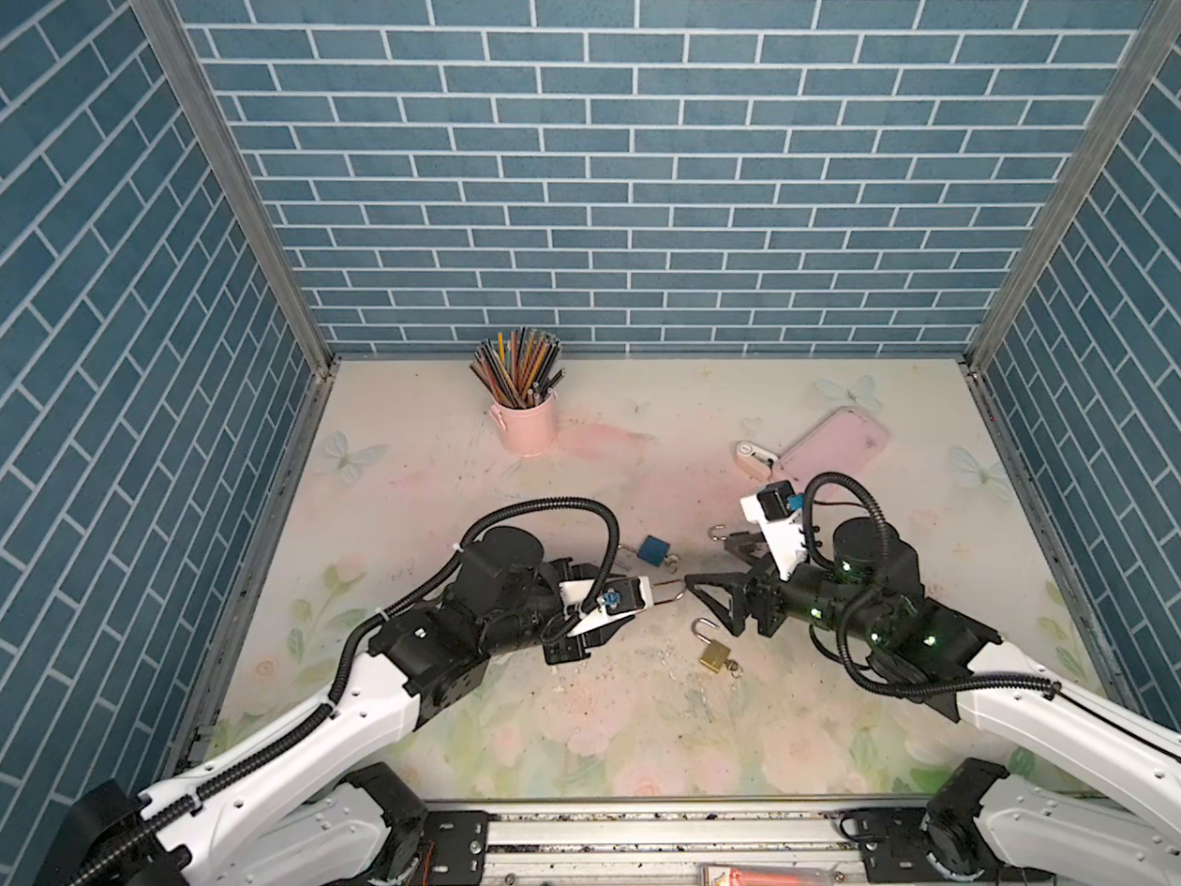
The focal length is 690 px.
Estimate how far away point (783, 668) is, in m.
0.89
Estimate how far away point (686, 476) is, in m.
1.08
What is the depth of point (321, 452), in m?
1.11
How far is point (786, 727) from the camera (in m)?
0.84
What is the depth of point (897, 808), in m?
0.78
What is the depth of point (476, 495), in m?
1.06
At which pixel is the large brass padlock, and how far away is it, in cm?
(714, 653), 88.6 cm
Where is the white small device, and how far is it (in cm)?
(745, 448), 107.8 cm
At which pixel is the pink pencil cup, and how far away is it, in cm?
(530, 432), 105.6 cm
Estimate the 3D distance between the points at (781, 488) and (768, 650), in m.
0.33
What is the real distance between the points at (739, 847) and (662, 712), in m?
0.16
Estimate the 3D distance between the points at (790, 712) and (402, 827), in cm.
46.1
